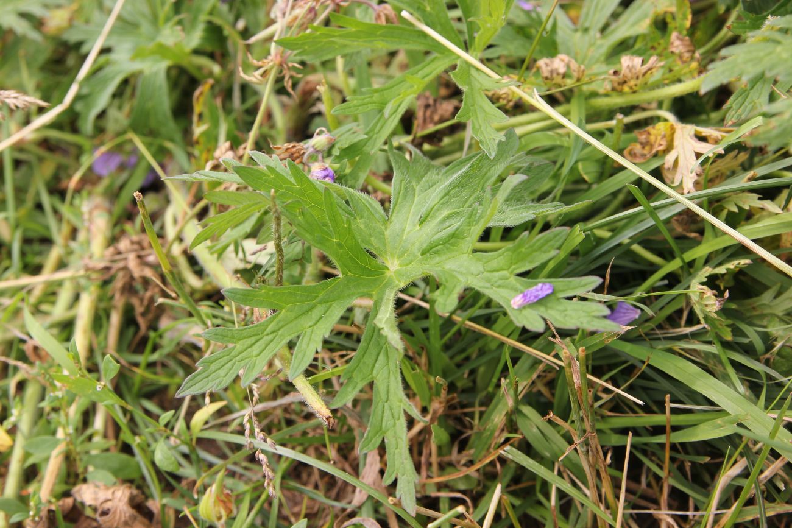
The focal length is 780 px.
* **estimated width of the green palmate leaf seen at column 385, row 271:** 10 cm.
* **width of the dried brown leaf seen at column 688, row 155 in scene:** 2 cm.
